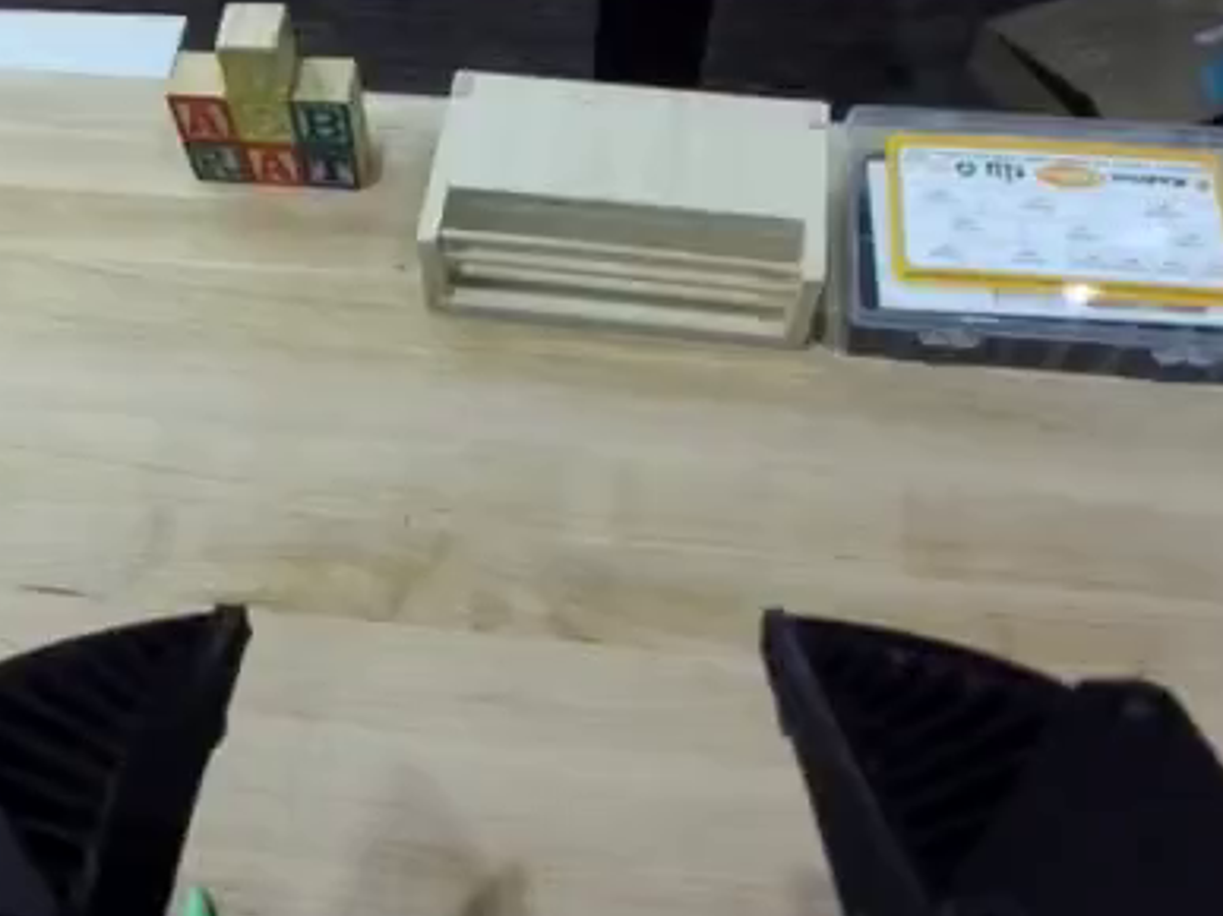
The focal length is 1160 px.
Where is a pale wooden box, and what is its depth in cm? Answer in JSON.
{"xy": [624, 200], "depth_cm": 53.6}
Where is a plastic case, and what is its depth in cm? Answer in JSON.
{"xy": [1038, 326], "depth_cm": 52.2}
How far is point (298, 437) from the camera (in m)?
0.543
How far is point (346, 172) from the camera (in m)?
0.604
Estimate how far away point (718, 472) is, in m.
0.528
